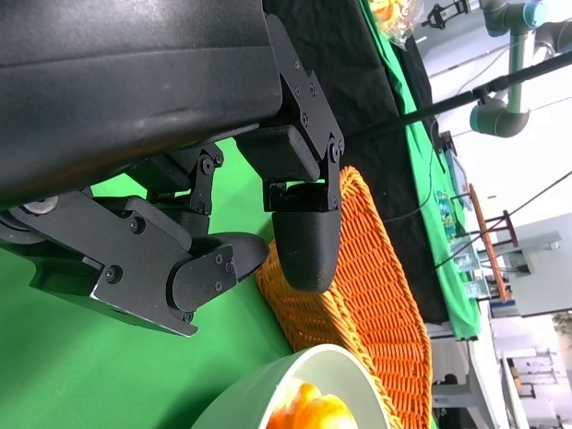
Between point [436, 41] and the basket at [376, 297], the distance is 147.2 centimetres.
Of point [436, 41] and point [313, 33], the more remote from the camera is point [436, 41].
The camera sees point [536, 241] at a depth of 149.1 centimetres.
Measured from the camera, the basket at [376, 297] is 46.6 centimetres away.
